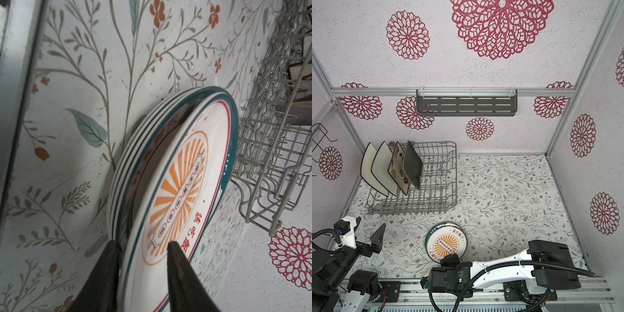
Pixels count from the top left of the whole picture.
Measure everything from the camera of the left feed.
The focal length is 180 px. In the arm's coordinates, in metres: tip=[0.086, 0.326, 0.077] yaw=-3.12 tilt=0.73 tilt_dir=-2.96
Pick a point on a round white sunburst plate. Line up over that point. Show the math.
Round white sunburst plate: at (179, 189)
Going straight down, the gripper lands at: (118, 227)
Gap right in the image ≈ 0.078 m
Gap up in the image ≈ -0.011 m, ignoring height (the point only appears above the landing spot because of the viewpoint)
Image right, in the arm's axes = (cos(yaw), sin(yaw)) = (cos(-3.12), sin(-3.12)) = (-1.000, -0.022)
Image up, in the arm's axes = (-sin(yaw), cos(yaw)) = (0.022, -1.000)
Move = gap right × image right + gap up × image up = 0.078 × (-1.000, -0.022) + (-0.011) × (0.022, -1.000) = (-0.078, 0.009) m
Target = tip + move = (0.086, 0.326) + (-0.078, 0.009) = (0.008, 0.335) m
Distance to move = √((-0.078)² + 0.009²) = 0.079 m
Lined up already (within 0.02 m)? 0.079 ≥ 0.02, so no
